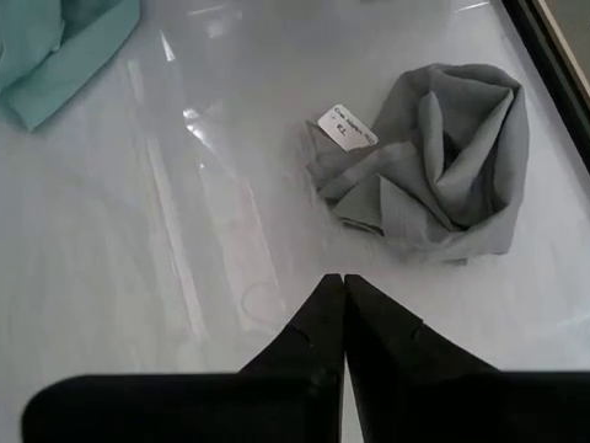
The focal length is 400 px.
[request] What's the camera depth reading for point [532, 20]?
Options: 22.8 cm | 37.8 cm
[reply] 37.8 cm
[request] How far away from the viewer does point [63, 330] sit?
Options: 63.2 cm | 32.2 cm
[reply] 32.2 cm
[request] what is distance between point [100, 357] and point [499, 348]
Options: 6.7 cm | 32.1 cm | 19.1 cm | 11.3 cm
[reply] 32.1 cm
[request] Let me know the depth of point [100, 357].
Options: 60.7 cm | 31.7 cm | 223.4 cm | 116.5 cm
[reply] 31.7 cm
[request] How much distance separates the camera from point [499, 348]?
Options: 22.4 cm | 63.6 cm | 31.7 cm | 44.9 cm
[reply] 31.7 cm
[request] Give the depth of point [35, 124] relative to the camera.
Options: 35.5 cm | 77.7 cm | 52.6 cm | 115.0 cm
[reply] 35.5 cm
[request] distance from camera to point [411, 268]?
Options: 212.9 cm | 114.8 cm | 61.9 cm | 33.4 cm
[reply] 33.4 cm
